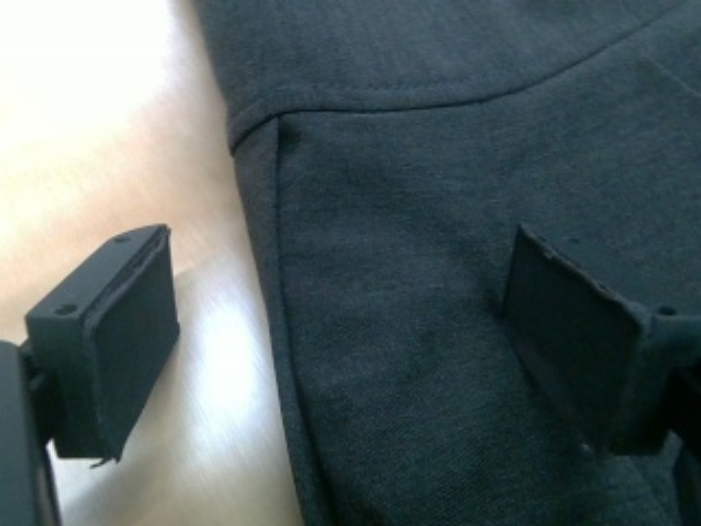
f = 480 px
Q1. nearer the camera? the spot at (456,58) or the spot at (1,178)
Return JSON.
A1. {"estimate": "spot at (1,178)"}

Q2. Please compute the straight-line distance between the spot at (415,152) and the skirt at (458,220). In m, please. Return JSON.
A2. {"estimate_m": 0.029}

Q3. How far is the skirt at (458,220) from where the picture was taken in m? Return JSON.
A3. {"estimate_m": 0.165}

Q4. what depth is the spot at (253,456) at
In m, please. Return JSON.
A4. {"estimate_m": 0.113}

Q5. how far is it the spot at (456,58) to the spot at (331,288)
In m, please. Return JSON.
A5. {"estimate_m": 0.111}

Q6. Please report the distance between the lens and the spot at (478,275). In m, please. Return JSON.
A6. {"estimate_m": 0.152}

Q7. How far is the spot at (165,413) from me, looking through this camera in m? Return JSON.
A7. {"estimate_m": 0.113}

